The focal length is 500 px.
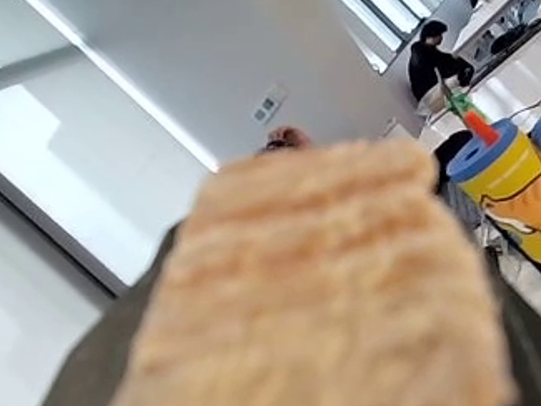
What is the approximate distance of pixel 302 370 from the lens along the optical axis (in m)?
0.056

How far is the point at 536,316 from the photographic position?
6.8 cm

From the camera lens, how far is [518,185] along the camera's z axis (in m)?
0.470

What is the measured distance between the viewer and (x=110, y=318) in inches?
2.94

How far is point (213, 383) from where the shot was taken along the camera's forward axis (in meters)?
0.057

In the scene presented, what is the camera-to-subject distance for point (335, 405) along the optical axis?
0.052 meters

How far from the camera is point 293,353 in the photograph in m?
0.057

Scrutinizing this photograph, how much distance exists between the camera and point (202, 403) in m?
0.056
